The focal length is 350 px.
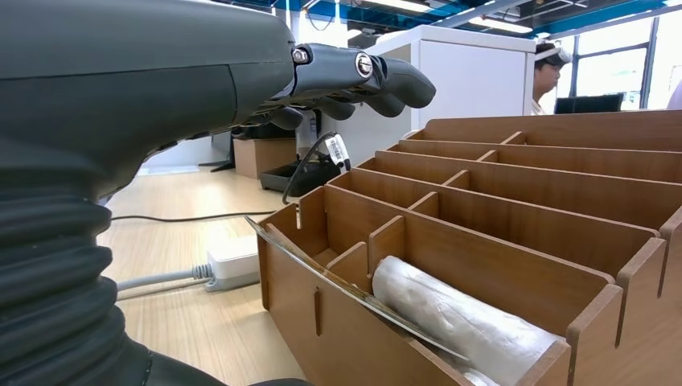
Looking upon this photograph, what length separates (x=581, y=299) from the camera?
103mm

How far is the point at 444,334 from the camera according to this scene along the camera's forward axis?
125mm

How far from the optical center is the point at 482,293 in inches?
5.37

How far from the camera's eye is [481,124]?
233 mm

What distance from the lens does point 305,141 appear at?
95.7 centimetres
